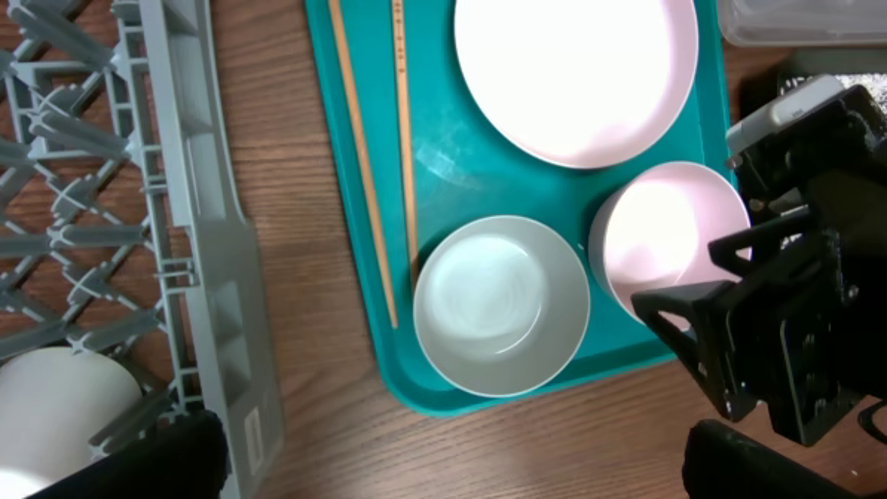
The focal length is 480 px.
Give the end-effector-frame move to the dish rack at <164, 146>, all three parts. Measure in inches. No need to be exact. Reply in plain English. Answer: Seen from the gripper's frame, the fingertips reach the dish rack at <164, 146> by moving 5 inches to the left, 1 inch up and 6 inches forward.
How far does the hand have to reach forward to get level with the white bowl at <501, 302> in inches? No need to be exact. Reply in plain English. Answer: Moving straight along its axis, the tool tip reaches the level of the white bowl at <501, 302> after 10 inches.
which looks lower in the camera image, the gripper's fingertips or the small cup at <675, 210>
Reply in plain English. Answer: The gripper's fingertips are lower in the camera image.
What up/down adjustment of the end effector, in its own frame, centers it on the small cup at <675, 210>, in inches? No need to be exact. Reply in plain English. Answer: The up/down move of the end effector in its own frame that lines it up with the small cup at <675, 210> is 2 inches down.
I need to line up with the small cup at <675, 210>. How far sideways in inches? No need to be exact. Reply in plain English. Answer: Taken left-right from the claw, the small cup at <675, 210> is located 7 inches to the right.
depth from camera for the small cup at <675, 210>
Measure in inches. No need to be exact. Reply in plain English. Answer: The image puts the small cup at <675, 210> at a depth of 15 inches.
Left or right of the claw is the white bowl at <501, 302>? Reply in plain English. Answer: Relative to my fingers, the white bowl at <501, 302> is on my right.
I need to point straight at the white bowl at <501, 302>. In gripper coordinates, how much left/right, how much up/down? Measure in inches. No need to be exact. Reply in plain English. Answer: The in-plane displacement from the gripper axis to the white bowl at <501, 302> amounts to 1 inch to the right and 4 inches down.
